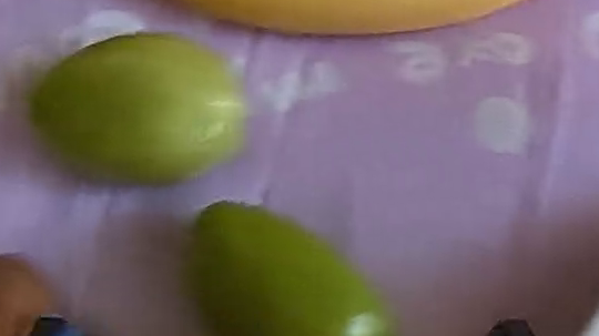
After a horizontal flip of the image, would the green mango-shaped fruit at pixel (x=286, y=318) sit on the right side of the rounder green fruit at pixel (x=138, y=108)?
A) no
B) yes
A) no
If a card slides sideways across the lens and the rounder green fruit at pixel (x=138, y=108) is still visible after the green mango-shaped fruit at pixel (x=286, y=318) is hidden, which side did the card come from, right or left?
A) right
B) left
A) right
If you crop this photo from the bottom edge upward, is the green mango-shaped fruit at pixel (x=286, y=318) the last of the two to be cut away, compared with the rounder green fruit at pixel (x=138, y=108)?
A) no
B) yes
A) no
